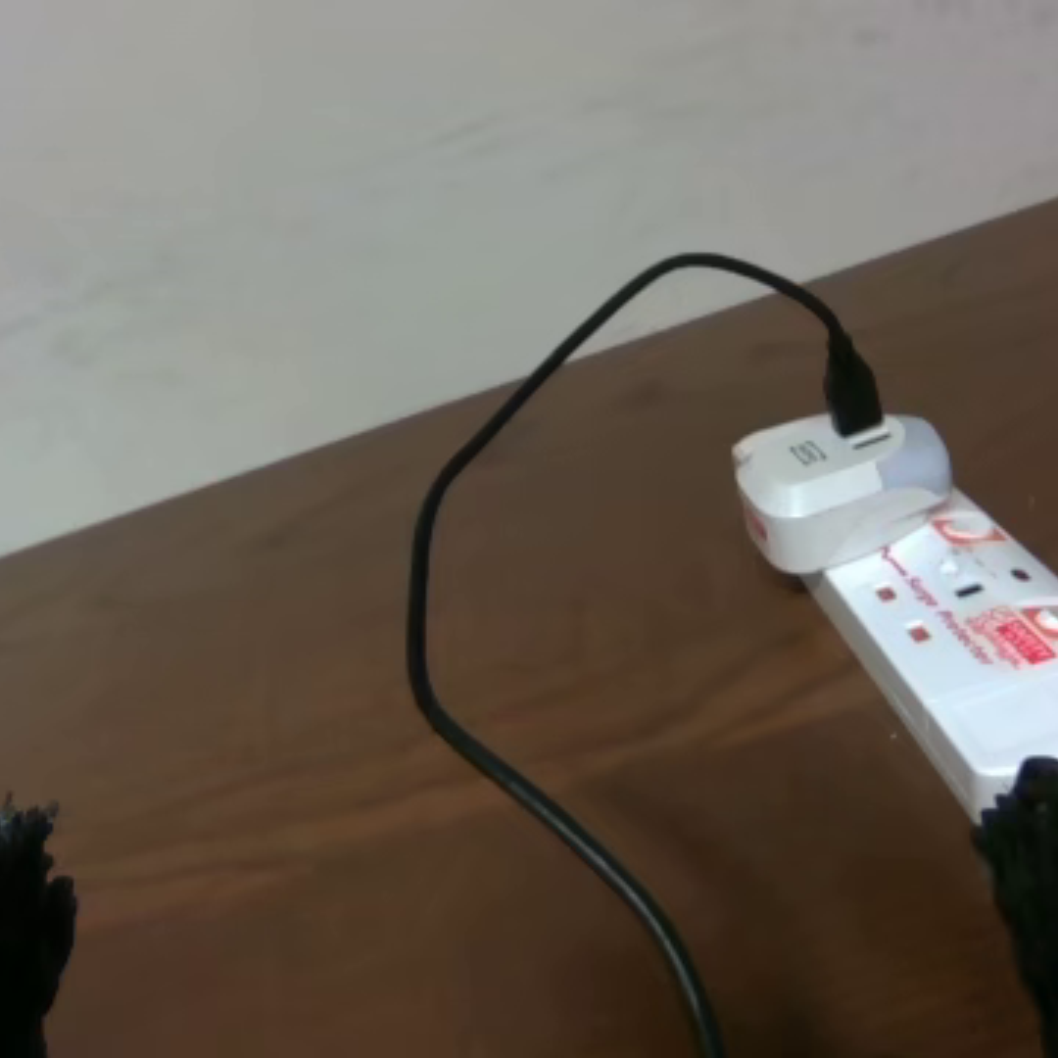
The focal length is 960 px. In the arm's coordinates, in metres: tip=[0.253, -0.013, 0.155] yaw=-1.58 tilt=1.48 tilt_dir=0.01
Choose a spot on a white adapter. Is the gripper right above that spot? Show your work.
White adapter: at (841, 495)
Spot straight below the gripper: below the picture
Offset right in the picture ≈ 0.092 m
Offset up in the picture ≈ 0.219 m
Picture right, in the arm's axes = (cos(yaw), sin(yaw)) = (cos(-1.58), sin(-1.58)) = (-0.009, -1.000)
Picture up, in the arm's axes = (-sin(yaw), cos(yaw)) = (1.000, -0.009)
Move = offset right × picture right + offset up × picture up = 0.092 × (-0.009, -1.000) + 0.219 × (1.000, -0.009) = (0.218, -0.094) m
New position = tip + move = (0.253, -0.013) + (0.218, -0.094) = (0.471, -0.107) m
Length of the move = √(0.218² + (-0.094)²) = 0.237 m
Lined up (within 0.02 m)? 0.237 ≥ 0.02, so no
